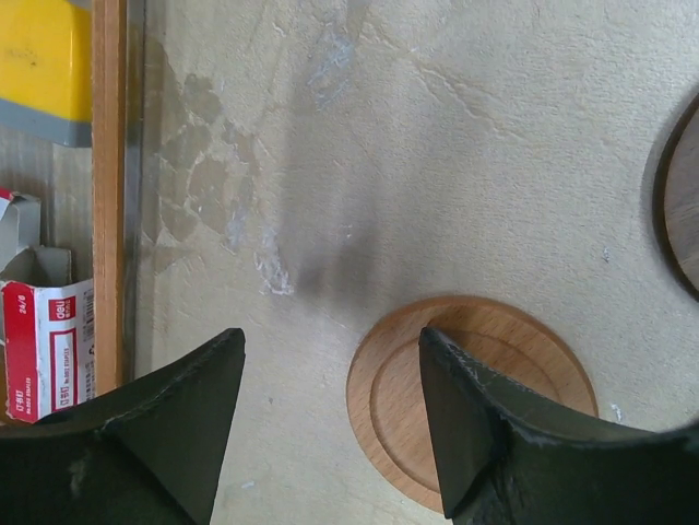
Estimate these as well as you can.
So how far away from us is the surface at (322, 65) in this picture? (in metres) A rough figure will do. 0.15 metres.
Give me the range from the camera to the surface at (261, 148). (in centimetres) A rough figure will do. 16 centimetres.
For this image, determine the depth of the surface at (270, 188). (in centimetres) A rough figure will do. 16 centimetres.
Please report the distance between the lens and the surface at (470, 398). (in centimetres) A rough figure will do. 9 centimetres.
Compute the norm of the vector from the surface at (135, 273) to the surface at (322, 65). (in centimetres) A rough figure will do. 13 centimetres.
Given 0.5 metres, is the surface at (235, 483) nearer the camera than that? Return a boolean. True
